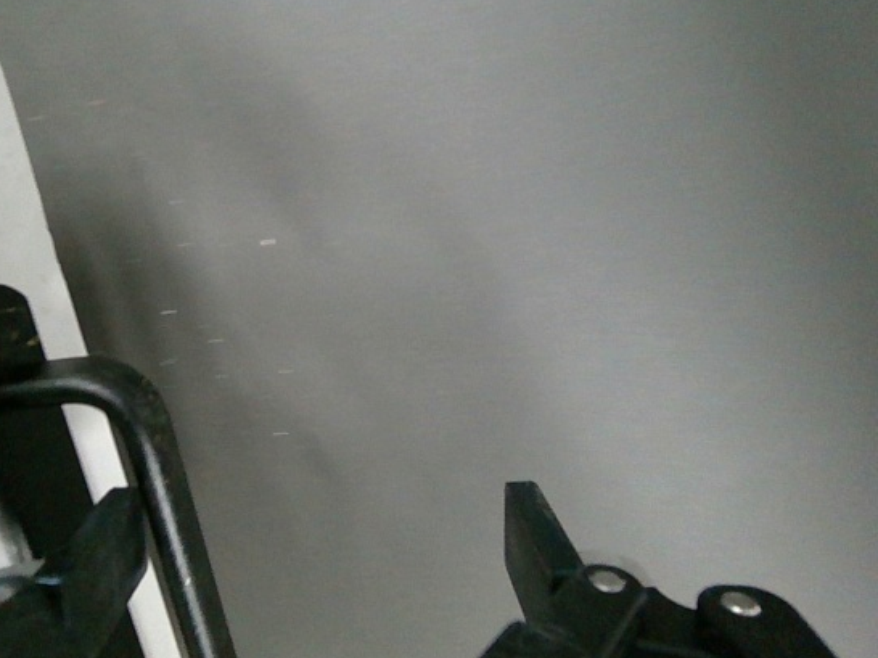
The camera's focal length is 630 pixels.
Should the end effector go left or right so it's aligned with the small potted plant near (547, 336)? No small potted plant in view.
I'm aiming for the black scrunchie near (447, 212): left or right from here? No black scrunchie in view.
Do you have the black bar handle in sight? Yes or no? Yes.
